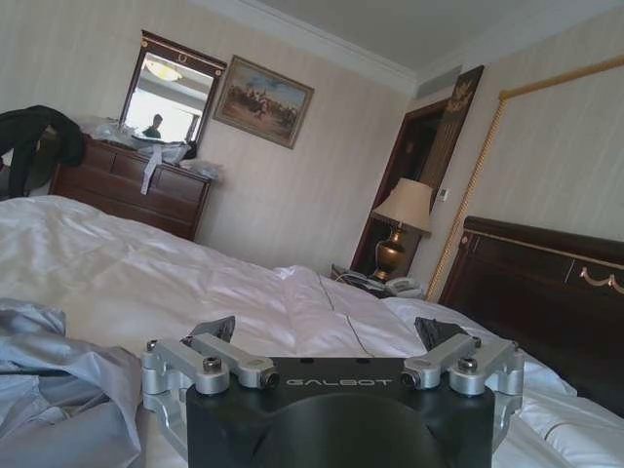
Please give distance of the spot at (x=414, y=207) from the spot at (x=160, y=222). In m, please.
Answer:
2.04 m.
Let me know the depth of the spot at (x=118, y=35). In m, please.
Answer:
3.33 m.
Depth reading at the spot at (x=18, y=333), in m?
Answer:
0.56 m.
Estimate how far the spot at (x=18, y=333) lies from the spot at (x=118, y=35) in the physical scene. In m, please.
Answer:
3.58 m.
